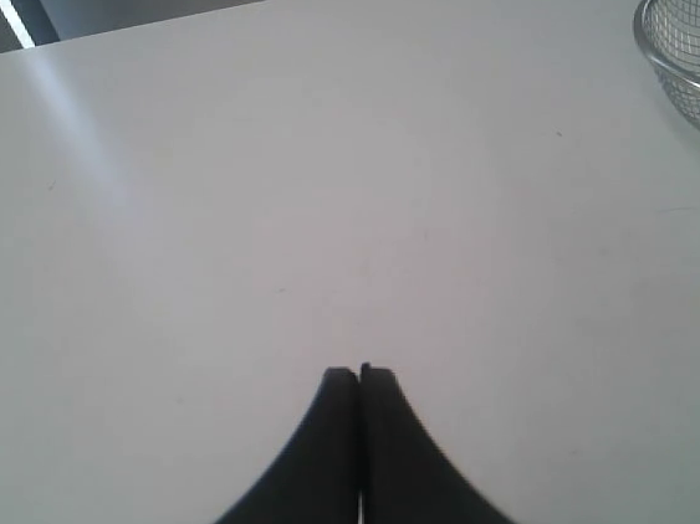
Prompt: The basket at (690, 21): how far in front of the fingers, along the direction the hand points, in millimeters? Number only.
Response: 320

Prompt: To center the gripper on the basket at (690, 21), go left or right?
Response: right

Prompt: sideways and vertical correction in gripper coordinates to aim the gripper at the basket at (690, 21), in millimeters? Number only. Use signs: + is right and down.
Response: [215, -69]

